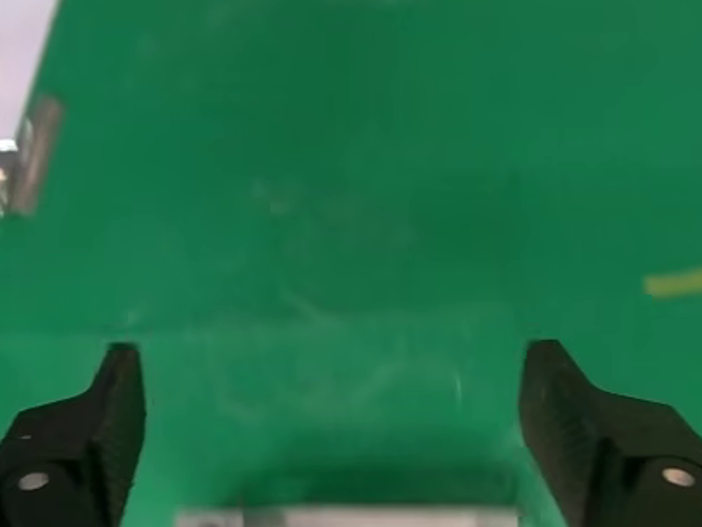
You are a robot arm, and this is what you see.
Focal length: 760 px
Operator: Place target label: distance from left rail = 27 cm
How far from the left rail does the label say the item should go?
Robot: 27 cm
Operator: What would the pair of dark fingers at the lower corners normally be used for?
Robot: Gripping and picking things up
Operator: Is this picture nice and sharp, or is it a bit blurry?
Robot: It's rather blurry, with soft edges on most things in view.
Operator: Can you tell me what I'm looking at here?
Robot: It's a blurry view of a shiny green surface, with two black gripper fingers at the lower corners, a pale object along the bottom edge, a whitish item at the top left and a small yellowish strip on the right.
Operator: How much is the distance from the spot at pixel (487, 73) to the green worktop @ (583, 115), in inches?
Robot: 2.1
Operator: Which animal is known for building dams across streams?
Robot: The beaver
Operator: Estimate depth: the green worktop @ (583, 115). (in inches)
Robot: 14.1
